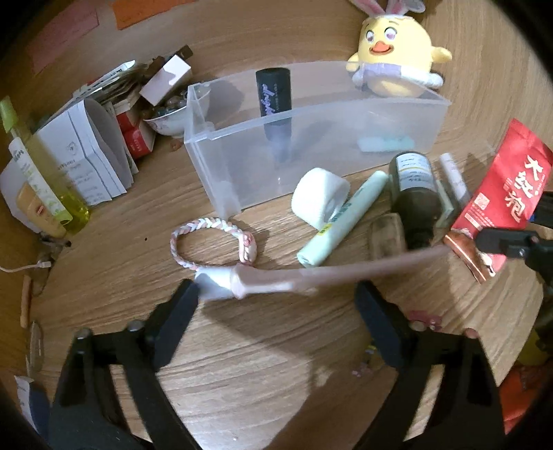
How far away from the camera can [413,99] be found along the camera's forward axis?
132 mm

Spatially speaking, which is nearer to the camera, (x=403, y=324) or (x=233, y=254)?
(x=403, y=324)

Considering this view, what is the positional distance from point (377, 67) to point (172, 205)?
0.35m

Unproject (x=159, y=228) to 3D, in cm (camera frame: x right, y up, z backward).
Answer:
(-10.6, -0.5, -17.3)

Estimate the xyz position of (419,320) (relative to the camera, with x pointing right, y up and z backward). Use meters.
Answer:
(0.092, -0.062, -0.103)

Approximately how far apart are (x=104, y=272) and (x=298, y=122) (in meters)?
0.21

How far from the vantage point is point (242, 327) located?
0.386 ft

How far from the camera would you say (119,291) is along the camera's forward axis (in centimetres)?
13.8

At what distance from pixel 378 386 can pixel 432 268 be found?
0.09 metres

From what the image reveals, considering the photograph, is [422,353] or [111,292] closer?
[422,353]

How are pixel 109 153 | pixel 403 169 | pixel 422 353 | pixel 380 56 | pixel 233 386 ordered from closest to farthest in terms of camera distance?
pixel 422 353 < pixel 233 386 < pixel 403 169 < pixel 109 153 < pixel 380 56

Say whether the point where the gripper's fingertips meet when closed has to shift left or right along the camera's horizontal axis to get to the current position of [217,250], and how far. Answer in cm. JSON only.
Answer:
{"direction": "left", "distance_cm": 4.3}

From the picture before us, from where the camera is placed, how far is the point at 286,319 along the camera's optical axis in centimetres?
11.8

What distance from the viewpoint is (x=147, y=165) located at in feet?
0.81

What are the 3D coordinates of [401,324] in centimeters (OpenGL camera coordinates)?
(5.0, -4.0, -6.7)

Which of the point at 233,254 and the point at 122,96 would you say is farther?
the point at 122,96

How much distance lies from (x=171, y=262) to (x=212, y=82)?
206 mm

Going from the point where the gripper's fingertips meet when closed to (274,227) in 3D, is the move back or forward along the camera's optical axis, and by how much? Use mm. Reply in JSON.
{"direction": "forward", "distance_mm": 30}

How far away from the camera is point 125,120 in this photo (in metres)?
0.19

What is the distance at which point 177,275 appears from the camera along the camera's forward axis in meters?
0.14

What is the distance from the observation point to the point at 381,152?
0.17 metres

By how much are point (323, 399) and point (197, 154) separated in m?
0.16

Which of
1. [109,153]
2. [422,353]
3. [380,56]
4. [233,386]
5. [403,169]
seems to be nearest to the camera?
[422,353]

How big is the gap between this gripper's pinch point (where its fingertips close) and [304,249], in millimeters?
26

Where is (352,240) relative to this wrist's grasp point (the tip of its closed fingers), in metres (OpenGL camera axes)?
(0.055, 0.023, -0.015)

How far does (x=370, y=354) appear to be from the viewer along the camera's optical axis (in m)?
0.10

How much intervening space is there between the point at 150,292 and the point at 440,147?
1.183ft
